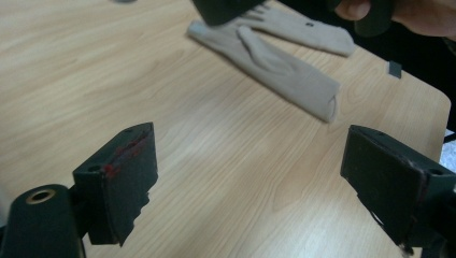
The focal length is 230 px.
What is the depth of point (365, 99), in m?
0.335
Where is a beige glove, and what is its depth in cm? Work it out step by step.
Pixel: (288, 75)
Opposite edges: (198, 21), (336, 105)
Apparent size = √((336 − 198)² + (105 − 21)²) = 162 px
Real size ≈ 23.3 cm
Distance from the camera = focal length × real size / apparent size = 230 × 23.3 / 162 = 33.1 cm
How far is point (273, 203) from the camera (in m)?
0.216
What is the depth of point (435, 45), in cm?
42.6
